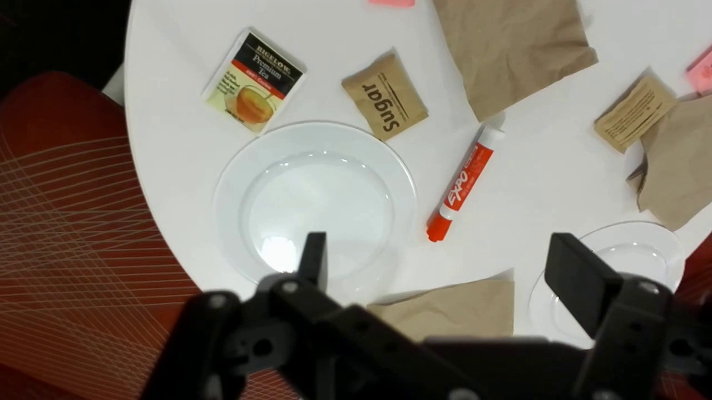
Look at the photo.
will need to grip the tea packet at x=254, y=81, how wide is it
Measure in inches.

I'd put it at 2.0 in.

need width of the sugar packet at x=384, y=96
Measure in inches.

1.8 in or so.

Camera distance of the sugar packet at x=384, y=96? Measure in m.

Around 0.329 m.

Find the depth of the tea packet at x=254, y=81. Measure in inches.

Roughly 12.2 in from the viewpoint.

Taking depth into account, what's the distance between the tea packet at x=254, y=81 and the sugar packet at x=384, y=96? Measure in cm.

I get 10.2 cm.

